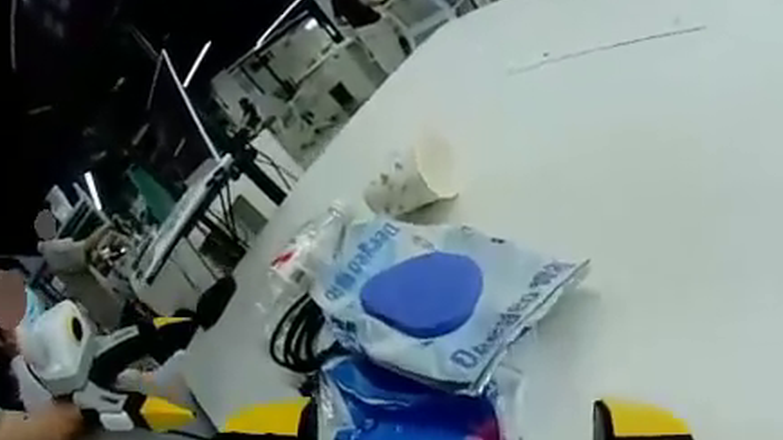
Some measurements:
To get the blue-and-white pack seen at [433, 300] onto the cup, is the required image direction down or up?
up
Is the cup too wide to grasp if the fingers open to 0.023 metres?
yes
